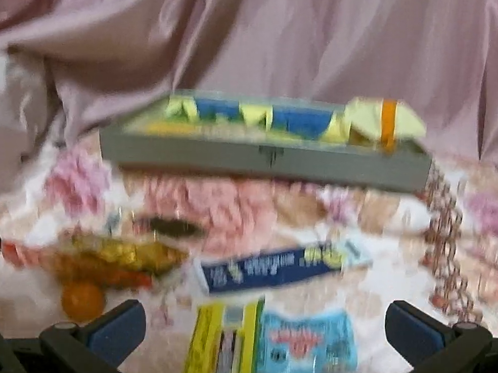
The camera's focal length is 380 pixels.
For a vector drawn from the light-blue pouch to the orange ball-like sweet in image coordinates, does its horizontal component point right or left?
left
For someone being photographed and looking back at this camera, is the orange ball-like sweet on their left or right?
right
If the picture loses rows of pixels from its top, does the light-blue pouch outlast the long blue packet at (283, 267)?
yes
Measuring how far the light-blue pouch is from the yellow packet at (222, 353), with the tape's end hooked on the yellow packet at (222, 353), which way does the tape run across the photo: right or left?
right
